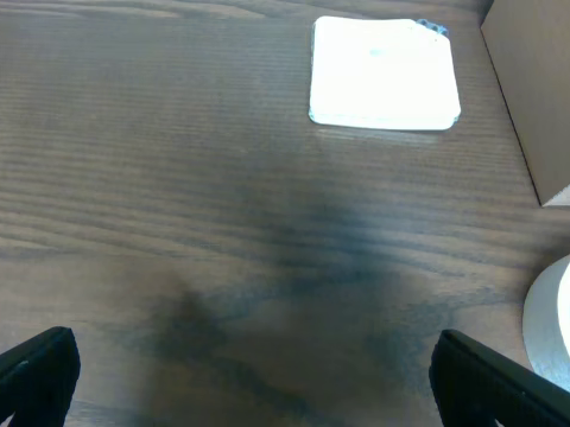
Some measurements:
To reach the pale tape roll near 555,349, the hand has to go right.
The remaining forward travel before the fingers are even with the box near 555,40 is 13 cm.
The box near 555,40 lies to the gripper's right.
To be aimed dead at the box near 555,40, I should move in my camera view up.
